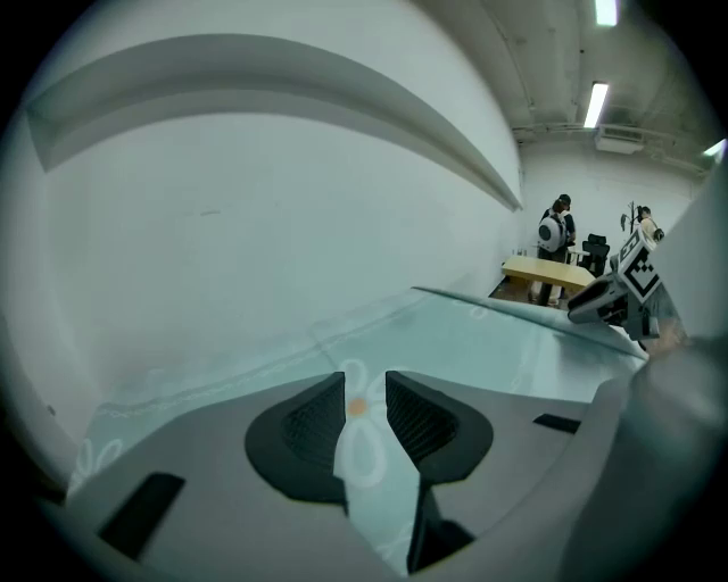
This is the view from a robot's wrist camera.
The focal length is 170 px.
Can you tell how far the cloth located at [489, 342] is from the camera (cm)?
25.5 cm
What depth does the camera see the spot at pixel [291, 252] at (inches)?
18.7 in
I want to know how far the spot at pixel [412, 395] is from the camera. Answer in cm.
8.0 cm
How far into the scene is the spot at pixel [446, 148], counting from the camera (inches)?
32.0 in
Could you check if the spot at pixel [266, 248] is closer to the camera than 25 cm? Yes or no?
No
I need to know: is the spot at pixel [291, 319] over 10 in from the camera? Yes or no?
Yes
